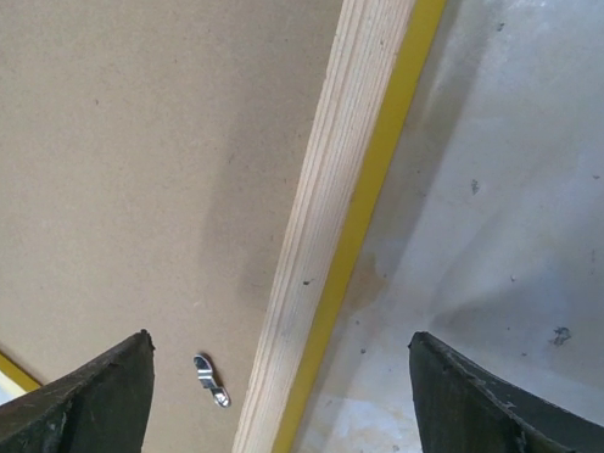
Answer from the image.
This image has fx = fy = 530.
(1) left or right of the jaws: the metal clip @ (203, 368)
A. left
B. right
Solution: A
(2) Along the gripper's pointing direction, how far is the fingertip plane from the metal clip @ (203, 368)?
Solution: 22 millimetres
